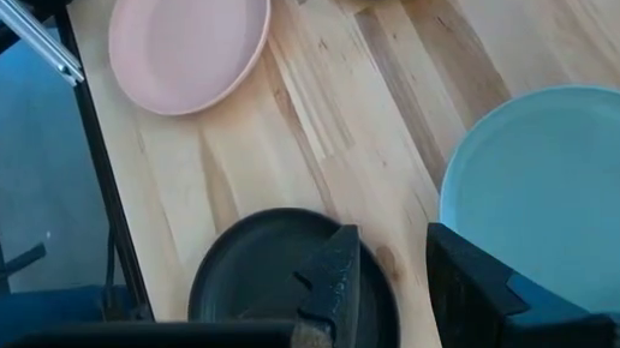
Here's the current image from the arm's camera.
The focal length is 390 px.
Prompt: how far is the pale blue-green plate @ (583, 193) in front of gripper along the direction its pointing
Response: About 177 millimetres.

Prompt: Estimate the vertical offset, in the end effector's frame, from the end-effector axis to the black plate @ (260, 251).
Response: Down by 135 millimetres.

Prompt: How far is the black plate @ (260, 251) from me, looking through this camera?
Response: About 358 millimetres.

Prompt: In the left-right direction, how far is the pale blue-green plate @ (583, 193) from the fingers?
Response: Right by 162 millimetres.

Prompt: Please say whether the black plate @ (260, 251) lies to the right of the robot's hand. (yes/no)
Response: No.

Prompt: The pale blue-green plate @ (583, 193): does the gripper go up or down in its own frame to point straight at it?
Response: Down.

